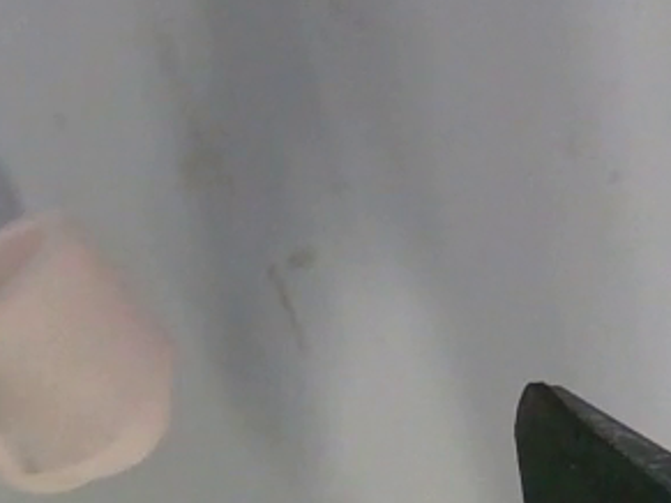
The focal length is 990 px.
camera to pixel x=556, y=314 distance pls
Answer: 341 millimeters.
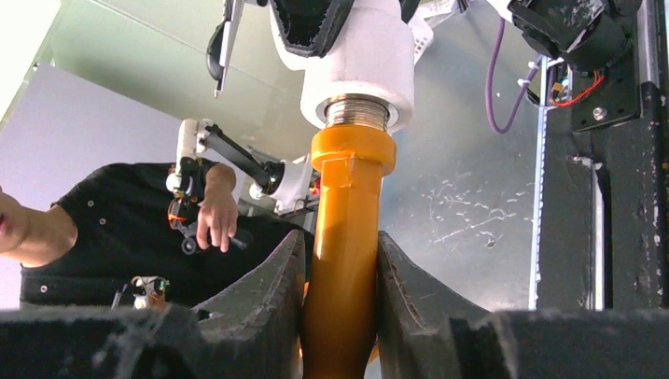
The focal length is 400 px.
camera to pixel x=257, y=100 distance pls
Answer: 1808 millimeters.
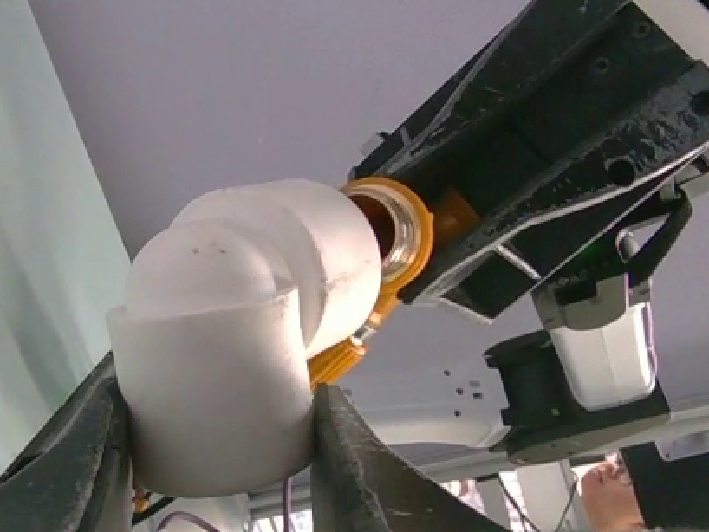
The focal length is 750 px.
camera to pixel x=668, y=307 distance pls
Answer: 869 millimeters.
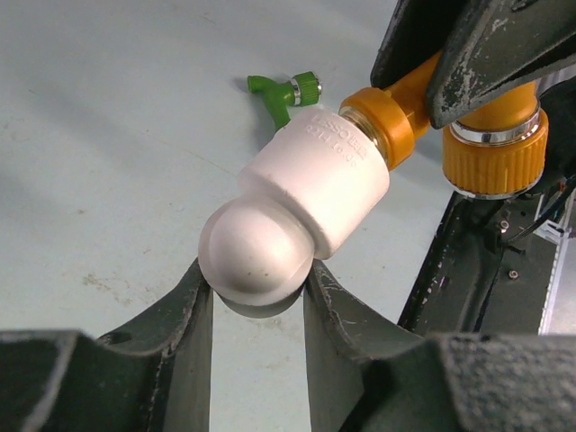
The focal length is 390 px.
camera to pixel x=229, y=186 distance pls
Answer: 413 millimeters.
